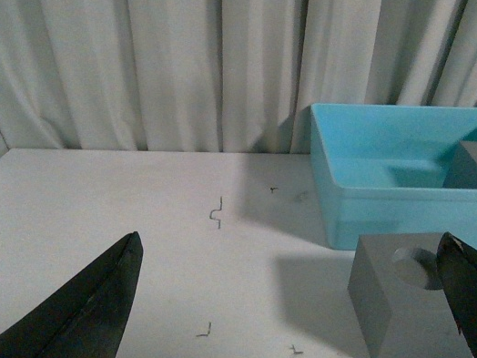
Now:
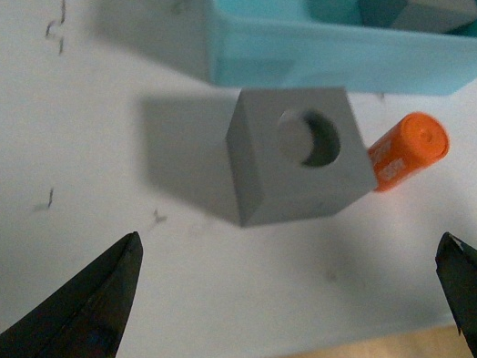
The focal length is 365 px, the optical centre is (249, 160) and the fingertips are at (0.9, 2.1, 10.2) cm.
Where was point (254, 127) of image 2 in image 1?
[374, 259]
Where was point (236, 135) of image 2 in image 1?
[357, 273]
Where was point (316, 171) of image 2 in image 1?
[436, 293]
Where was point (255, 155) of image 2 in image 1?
[379, 278]
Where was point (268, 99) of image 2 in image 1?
[382, 240]
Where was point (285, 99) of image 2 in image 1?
[397, 240]
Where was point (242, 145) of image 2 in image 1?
[365, 278]
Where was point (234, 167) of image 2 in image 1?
[359, 307]
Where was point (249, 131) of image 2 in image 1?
[370, 262]
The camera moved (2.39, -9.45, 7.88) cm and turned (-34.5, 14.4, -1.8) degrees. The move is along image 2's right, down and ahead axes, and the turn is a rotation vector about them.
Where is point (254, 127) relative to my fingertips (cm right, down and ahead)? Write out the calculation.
Same point in image 1: (374, 259)
Lens distortion: small
Without the rotation = (374, 259) rotated by (34.5, -14.4, 1.8) degrees = (277, 34)
Shift in y = 34 − 127 = -93 px
Pixels from centre = 34 − 160 = -126 px
Depth = (focal length × move down − pixels from centre × move ahead) ÷ shift = (365 × (-9.45) − (-126) × 7.88) ÷ (-93) = (-3449.25 − (-992.88)) ÷ (-93) = -2456.37 ÷ (-93) = 26.4 cm
Right of the camera = (x − centre x) × depth ÷ focal length = (254 − 249) × 26.4 ÷ 365 = 0.4 cm
Down from the camera = (y − centre y) × depth ÷ focal length = (127 − 160) × 26.4 ÷ 365 = -2.4 cm
From the fingertips = (right, down, depth) − fingertips = (0.4, -2.4, 26.4) − (0.9, 2.1, 10.2) = (-0.5, -4.5, 16.2) cm
Would closing now pinch that exact spot? no
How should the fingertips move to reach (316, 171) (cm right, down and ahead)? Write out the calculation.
Same point in image 1: (436, 293)
Lens distortion: small
Without the rotation = (436, 293) rotated by (34.5, -14.4, 1.8) degrees = (325, 67)
Shift in y = 67 − 171 = -104 px
Pixels from centre = 67 − 160 = -93 px
Depth = (focal length × move down − pixels from centre × move ahead) ÷ shift = (365 × (-9.45) − (-93) × 7.88) ÷ (-104) = (-3449.25 − (-732.84)) ÷ (-104) = -2716.41 ÷ (-104) = 26.1 cm
Right of the camera = (x − centre x) × depth ÷ focal length = (316 − 249) × 26.1 ÷ 365 = 4.8 cm
Down from the camera = (y − centre y) × depth ÷ focal length = (171 − 160) × 26.1 ÷ 365 = 0.8 cm
From the fingertips = (right, down, depth) − fingertips = (4.8, 0.8, 26.1) − (0.9, 2.1, 10.2) = (3.9, -1.3, 15.9) cm
Would closing now pinch that exact spot? no
